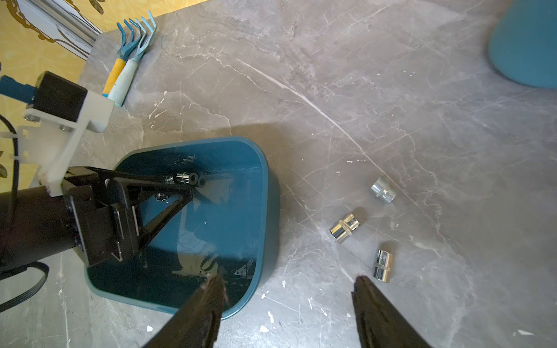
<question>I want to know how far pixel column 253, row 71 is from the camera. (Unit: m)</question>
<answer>~0.326m</answer>
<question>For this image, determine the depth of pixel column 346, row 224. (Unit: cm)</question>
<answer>~20.3cm</answer>
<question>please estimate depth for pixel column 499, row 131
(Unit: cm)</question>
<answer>~19.1cm</answer>
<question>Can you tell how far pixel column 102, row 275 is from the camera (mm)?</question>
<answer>~239mm</answer>
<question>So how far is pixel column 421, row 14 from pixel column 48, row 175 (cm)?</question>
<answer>~42.5cm</answer>
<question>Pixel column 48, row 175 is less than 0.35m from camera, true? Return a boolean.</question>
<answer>true</answer>
